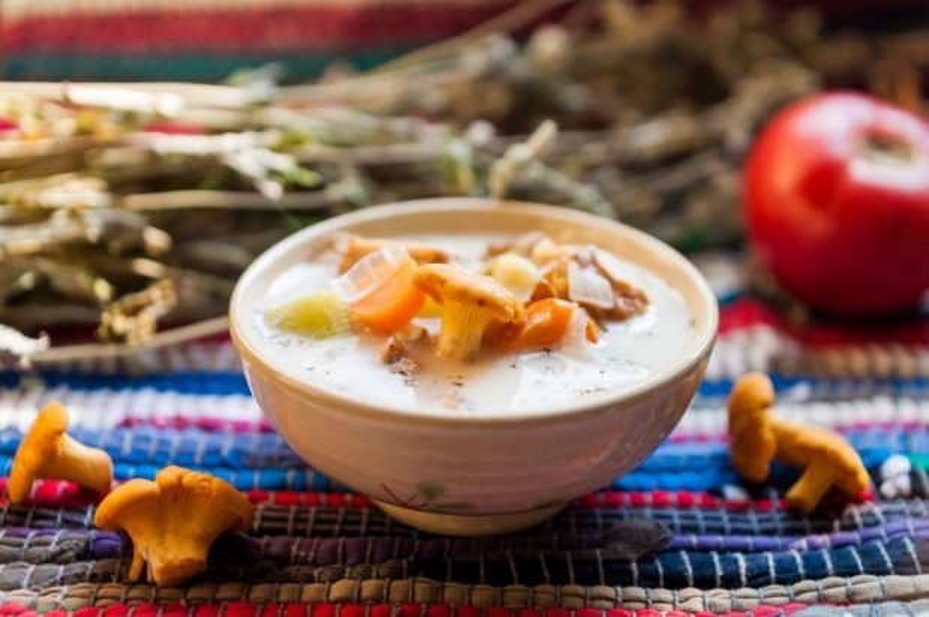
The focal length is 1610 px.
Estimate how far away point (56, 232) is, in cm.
50.5
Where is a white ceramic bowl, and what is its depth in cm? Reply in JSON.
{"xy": [483, 442], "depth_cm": 38.3}
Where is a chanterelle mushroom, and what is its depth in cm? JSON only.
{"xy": [174, 521], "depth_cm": 41.4}
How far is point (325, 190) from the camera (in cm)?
56.2
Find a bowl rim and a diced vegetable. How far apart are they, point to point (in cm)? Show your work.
Bowl rim: pixel (472, 418), depth ≈ 38.0 cm
Diced vegetable: pixel (382, 289), depth ≈ 43.0 cm
Gap across the image ≈ 3.9 cm
Depth gap = 43.0 − 38.0 = 5.0 cm
Total distance = √(gap across the image² + depth gap²) = √(3.9² + 5.0²) = 6.3 cm
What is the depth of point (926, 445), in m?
0.486
